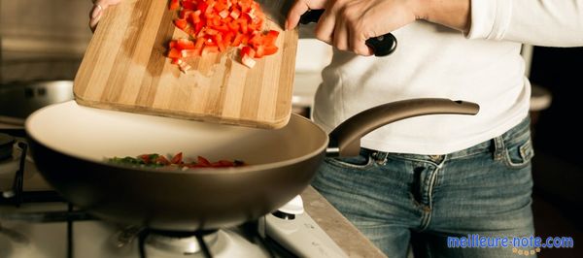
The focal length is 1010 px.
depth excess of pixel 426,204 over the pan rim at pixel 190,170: 0.4 metres.
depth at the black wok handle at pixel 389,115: 1.1 metres.
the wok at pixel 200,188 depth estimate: 0.9 metres.
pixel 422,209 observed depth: 1.3 metres.
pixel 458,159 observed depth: 1.3 metres.
